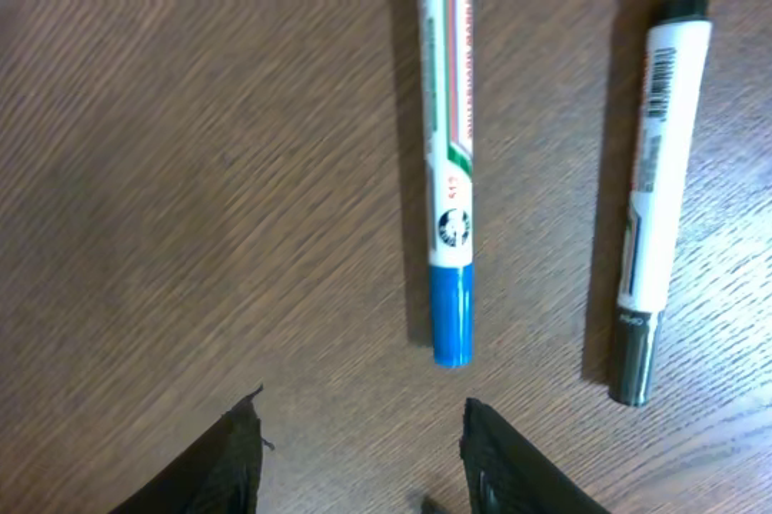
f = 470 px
Prompt: Is the black-capped marker at pixel (655, 187) leftwards compared to the claw? Return JSON.
Response: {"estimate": false}

Prompt: Is the blue-capped marker at pixel (448, 172) leftwards compared to the claw? Return JSON.
Response: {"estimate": false}

Prompt: What is the forward (approach-axis) distance from the jaw tips to the blue-capped marker at pixel (448, 172) in cm? Return JSON.
Response: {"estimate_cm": 7.7}

Prompt: How far must the end effector move forward until its tips are level with the black-capped marker at pixel (655, 187) in cm? Return JSON.
Response: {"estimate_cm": 7.7}

